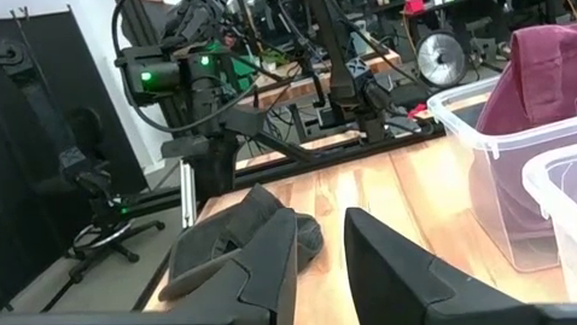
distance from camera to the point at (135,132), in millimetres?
about 3817 millimetres
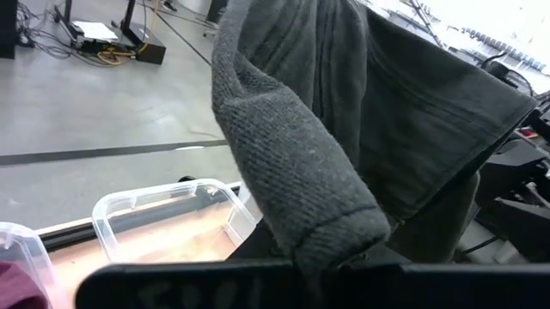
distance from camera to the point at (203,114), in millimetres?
about 2817 millimetres
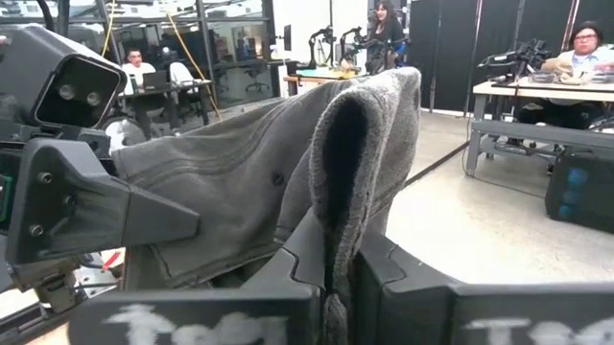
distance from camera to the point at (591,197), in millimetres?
about 2095 millimetres
